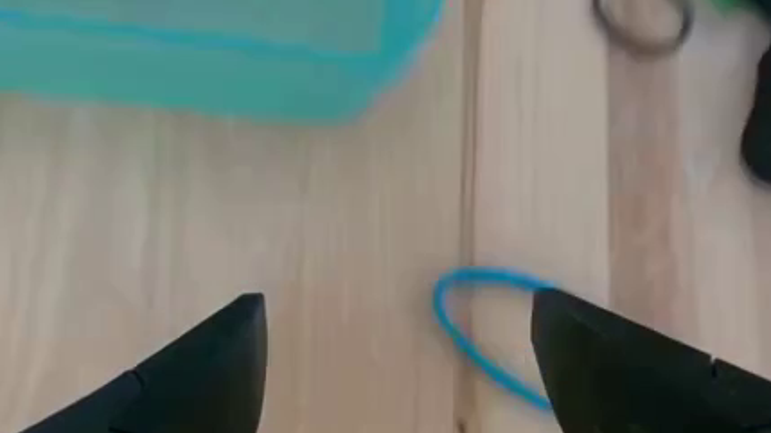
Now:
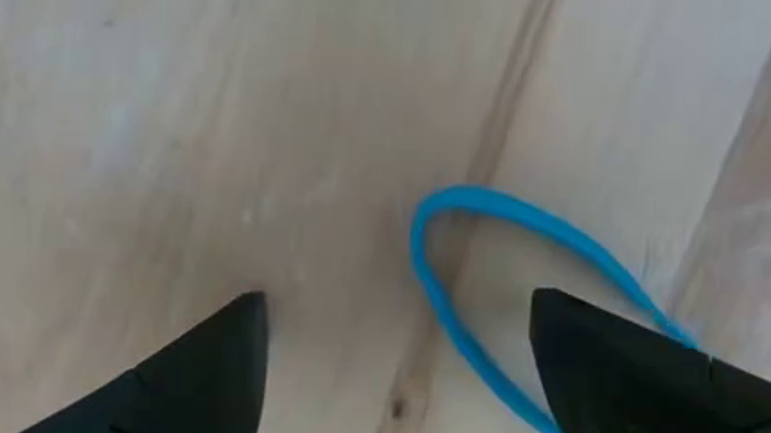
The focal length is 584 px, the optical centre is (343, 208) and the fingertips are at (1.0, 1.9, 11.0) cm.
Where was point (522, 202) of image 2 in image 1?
[497, 268]
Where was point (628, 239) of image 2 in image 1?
[570, 276]
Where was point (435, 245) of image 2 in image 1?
[452, 312]
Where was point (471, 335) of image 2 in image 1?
[493, 363]
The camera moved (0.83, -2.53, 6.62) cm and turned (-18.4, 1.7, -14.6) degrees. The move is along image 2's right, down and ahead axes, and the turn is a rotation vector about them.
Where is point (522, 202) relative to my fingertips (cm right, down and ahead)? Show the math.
Same point in image 1: (497, 268)
Lens distortion: small
Without the rotation = (497, 268) rotated by (18.4, -1.7, 14.6) degrees = (484, 116)
Parallax in y = 116 − 202 = -86 px
Pixels from centre = 116 − 208 = -92 px
Depth = (focal length × move down − pixels from centre × move ahead) ÷ parallax = (584 × (-2.53) − (-92) × 6.62) ÷ (-86) = (-1477.52 − (-609.04)) ÷ (-86) = -868.48 ÷ (-86) = 10.1 cm
Right of the camera = (x − centre x) × depth ÷ focal length = (522 − 343) × 10.1 ÷ 584 = 3.1 cm
Down from the camera = (y − centre y) × depth ÷ focal length = (202 − 208) × 10.1 ÷ 584 = -0.1 cm
Offset = (right, down, depth) − fingertips = (3.1, -0.1, 10.1) − (1.0, 1.9, 11.0) = (2.1, -2.0, -0.9) cm
Between the fingers? no
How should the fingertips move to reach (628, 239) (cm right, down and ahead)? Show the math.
Same point in image 1: (570, 276)
Lens distortion: small
Without the rotation = (570, 276) rotated by (18.4, -1.7, 14.6) degrees = (550, 142)
Parallax in y = 142 − 239 = -97 px
Pixels from centre = 142 − 208 = -66 px
Depth = (focal length × move down − pixels from centre × move ahead) ÷ parallax = (584 × (-2.53) − (-66) × 6.62) ÷ (-97) = (-1477.52 − (-436.92)) ÷ (-97) = -1040.6 ÷ (-97) = 10.7 cm
Right of the camera = (x − centre x) × depth ÷ focal length = (628 − 343) × 10.7 ÷ 584 = 5.2 cm
Down from the camera = (y − centre y) × depth ÷ focal length = (239 − 208) × 10.7 ÷ 584 = 0.6 cm
Offset = (right, down, depth) − fingertips = (5.2, 0.6, 10.7) − (1.0, 1.9, 11.0) = (4.2, -1.3, -0.3) cm
Between the fingers? maybe
